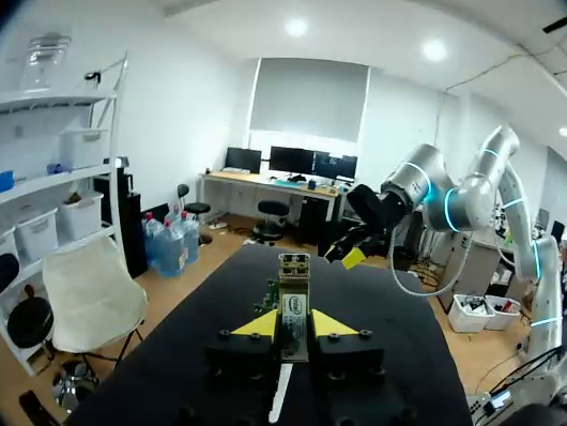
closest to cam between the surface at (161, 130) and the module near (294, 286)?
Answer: the module near (294, 286)
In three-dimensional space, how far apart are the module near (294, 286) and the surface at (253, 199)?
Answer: 3.42 meters
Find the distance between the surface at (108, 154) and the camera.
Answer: 1.30 meters
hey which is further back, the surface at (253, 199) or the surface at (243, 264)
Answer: the surface at (253, 199)
